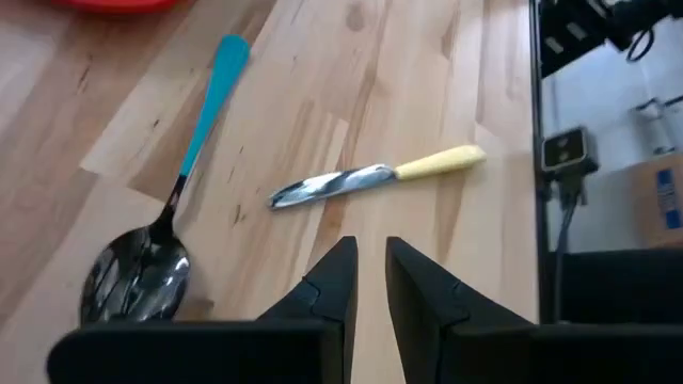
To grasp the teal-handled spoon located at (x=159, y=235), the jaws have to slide left.
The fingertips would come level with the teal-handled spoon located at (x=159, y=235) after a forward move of 5.5 centimeters.
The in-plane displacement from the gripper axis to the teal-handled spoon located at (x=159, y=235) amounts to 10.1 centimeters left and 2.1 centimeters down.
